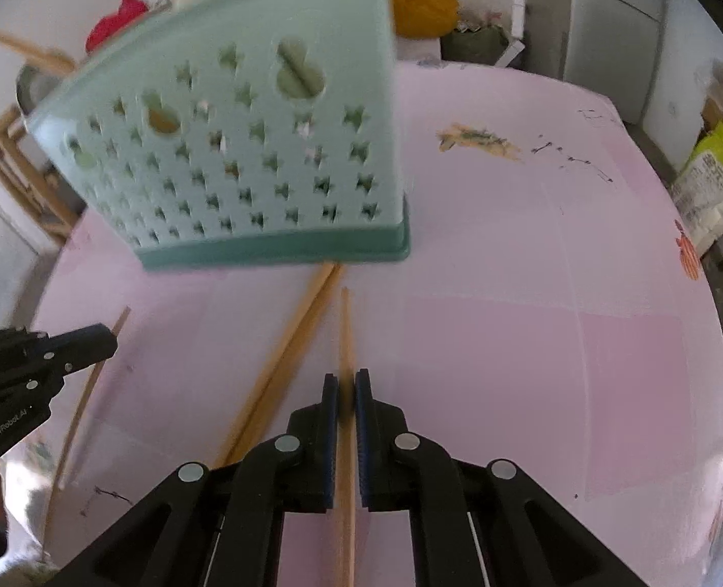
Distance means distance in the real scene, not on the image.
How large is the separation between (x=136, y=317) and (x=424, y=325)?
180 mm

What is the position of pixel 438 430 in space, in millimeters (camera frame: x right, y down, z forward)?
(33, 57, 120)

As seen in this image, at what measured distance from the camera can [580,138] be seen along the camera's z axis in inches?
8.67

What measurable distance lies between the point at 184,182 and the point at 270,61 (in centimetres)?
7.5

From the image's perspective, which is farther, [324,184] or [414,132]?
[414,132]

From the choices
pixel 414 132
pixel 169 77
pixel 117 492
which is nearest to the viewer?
pixel 169 77

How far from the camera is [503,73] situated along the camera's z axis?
1.007ft

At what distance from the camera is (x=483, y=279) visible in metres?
0.156

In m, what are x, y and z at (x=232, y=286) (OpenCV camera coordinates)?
(-0.075, -0.005, 0.172)

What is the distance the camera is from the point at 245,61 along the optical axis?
0.252 feet

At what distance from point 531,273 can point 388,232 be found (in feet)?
0.269

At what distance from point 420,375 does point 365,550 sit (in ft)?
0.268

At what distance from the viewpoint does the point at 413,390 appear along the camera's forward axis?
13.1 cm

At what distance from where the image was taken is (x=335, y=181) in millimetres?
127

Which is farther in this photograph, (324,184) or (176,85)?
(324,184)

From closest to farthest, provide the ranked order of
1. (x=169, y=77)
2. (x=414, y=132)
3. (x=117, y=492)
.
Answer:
(x=169, y=77) < (x=117, y=492) < (x=414, y=132)

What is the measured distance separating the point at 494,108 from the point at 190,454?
36.5cm

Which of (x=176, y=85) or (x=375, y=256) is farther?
(x=375, y=256)

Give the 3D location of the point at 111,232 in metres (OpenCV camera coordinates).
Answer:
(-0.239, -0.063, 0.226)

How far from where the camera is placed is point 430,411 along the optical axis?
125 mm

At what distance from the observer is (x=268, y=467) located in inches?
2.48

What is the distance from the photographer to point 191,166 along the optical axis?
116 mm

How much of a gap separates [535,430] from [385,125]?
0.455ft
